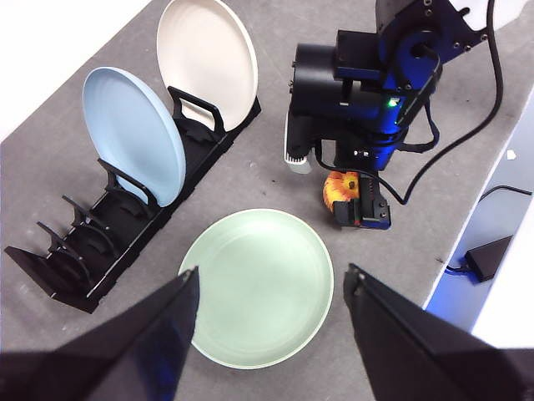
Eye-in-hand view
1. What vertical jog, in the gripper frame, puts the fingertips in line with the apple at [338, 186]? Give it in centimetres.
down by 7.6 centimetres
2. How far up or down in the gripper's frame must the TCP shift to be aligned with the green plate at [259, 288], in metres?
down by 0.203 metres
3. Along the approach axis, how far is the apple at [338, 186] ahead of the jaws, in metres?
~0.331 metres
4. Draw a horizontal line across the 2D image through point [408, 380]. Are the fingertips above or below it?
above
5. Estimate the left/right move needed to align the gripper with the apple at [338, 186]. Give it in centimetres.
right by 8.1 centimetres
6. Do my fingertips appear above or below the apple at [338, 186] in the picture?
below
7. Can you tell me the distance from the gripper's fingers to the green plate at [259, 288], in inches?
~14.3 inches
